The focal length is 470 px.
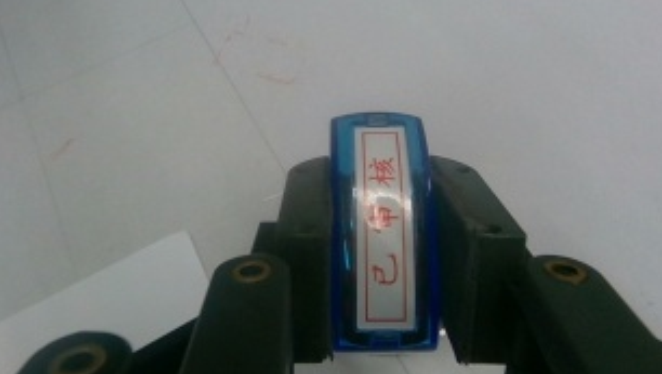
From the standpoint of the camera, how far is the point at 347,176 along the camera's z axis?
9.0 centimetres

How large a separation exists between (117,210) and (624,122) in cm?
22.0

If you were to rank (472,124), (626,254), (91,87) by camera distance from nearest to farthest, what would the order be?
(626,254)
(472,124)
(91,87)

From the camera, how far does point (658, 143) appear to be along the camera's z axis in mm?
195

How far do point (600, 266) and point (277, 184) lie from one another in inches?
5.06

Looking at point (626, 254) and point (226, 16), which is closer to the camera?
point (626, 254)

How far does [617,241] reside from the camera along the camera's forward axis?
0.584 ft

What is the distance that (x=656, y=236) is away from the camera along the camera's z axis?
0.178 metres

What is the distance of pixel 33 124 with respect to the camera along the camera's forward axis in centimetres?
22.1

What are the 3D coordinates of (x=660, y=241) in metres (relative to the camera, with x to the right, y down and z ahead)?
(0.125, 0.021, 0.177)

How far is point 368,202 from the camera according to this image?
0.088 meters

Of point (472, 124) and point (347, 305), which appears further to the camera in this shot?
point (472, 124)

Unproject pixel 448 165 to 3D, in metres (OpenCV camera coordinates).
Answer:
(0.025, -0.005, 0.099)

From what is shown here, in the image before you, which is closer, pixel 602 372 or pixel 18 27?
pixel 602 372

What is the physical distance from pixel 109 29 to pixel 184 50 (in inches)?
1.84

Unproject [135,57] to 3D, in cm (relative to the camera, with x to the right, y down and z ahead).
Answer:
(-9.8, -6.5, 23.5)

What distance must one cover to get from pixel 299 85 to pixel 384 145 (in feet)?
0.451

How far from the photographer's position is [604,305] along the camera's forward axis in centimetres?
6.3

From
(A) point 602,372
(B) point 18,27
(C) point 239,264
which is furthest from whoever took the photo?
(B) point 18,27

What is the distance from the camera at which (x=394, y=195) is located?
0.288 feet

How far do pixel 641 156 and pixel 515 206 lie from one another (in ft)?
0.196

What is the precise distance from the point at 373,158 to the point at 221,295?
4.0cm

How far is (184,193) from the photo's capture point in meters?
0.200
